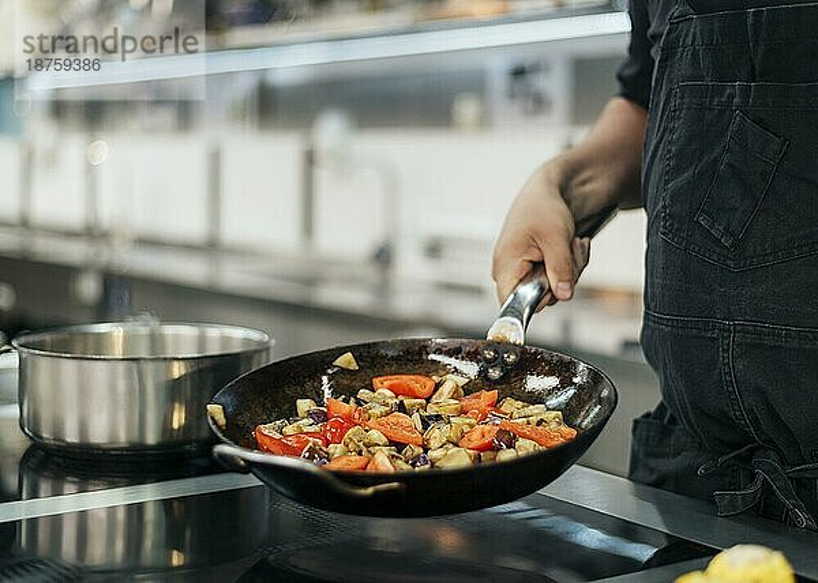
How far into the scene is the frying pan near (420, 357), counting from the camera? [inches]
60.2 in
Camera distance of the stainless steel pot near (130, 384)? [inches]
59.4 in
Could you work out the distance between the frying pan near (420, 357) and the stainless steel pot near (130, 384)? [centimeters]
22.2 cm
